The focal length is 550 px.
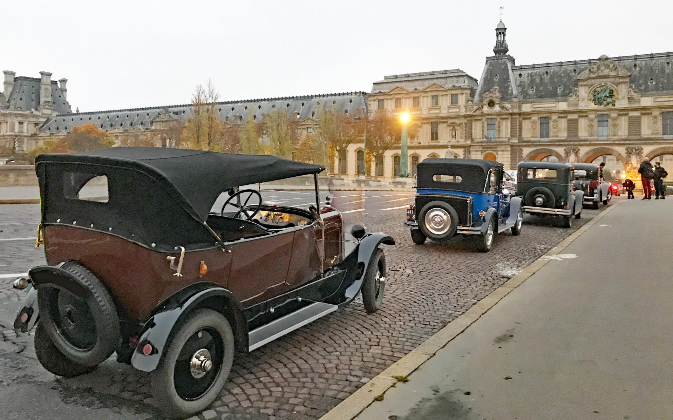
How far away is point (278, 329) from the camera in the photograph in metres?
4.96

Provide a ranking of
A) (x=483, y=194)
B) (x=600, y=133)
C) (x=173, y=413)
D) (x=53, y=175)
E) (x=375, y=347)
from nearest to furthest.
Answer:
1. (x=173, y=413)
2. (x=53, y=175)
3. (x=375, y=347)
4. (x=483, y=194)
5. (x=600, y=133)

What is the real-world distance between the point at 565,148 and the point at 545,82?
9.65m

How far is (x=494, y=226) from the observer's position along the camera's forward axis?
1257 cm

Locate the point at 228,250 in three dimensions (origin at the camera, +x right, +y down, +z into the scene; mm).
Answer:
(-894, 334, 4508)

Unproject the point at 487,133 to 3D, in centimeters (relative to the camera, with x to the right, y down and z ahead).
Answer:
(2042, -1036, 7400)

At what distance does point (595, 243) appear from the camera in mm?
13203

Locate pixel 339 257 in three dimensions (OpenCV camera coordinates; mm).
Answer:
(32, 584, 6676)

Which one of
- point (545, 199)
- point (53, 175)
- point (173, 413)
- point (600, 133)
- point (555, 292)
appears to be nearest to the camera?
point (173, 413)

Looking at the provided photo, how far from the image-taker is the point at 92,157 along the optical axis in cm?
422

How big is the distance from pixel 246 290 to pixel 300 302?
95 cm

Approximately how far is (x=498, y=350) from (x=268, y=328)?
2.26m

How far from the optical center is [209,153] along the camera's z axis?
15.3 feet

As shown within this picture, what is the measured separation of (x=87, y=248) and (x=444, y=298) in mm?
4880

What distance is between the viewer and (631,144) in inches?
2628

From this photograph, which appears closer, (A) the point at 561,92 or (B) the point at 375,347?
(B) the point at 375,347

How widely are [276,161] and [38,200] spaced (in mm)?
24138

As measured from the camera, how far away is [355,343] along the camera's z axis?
562 cm

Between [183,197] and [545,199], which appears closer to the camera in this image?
[183,197]

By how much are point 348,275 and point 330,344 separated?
1063 millimetres

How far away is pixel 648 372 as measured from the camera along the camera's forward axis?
4742 millimetres

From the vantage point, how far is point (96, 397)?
420 centimetres

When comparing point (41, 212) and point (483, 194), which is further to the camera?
point (483, 194)
